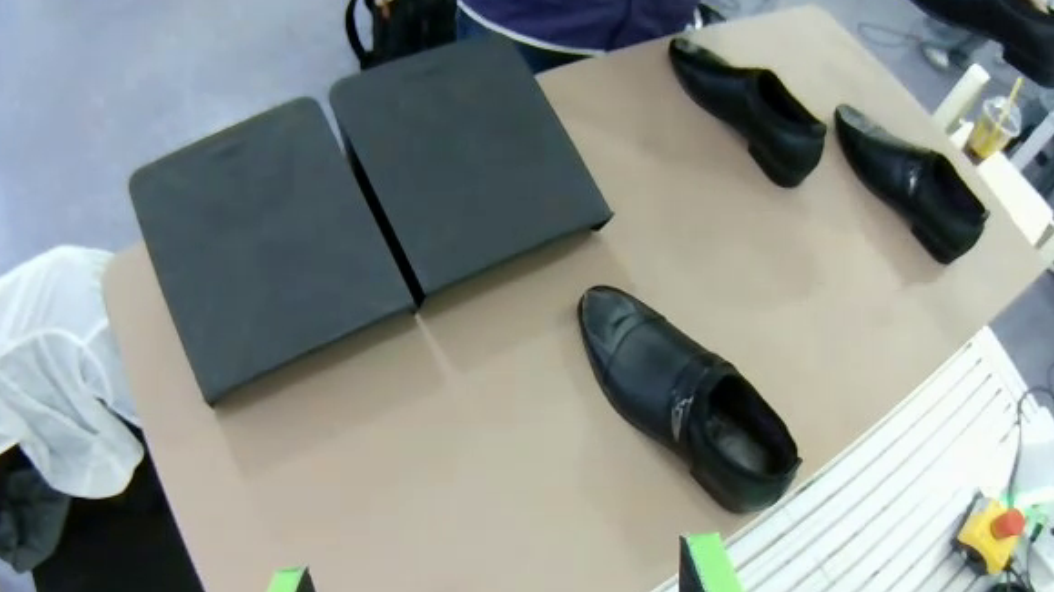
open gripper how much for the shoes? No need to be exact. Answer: 100mm
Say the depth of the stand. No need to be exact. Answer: 635mm
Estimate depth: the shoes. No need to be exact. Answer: 562mm
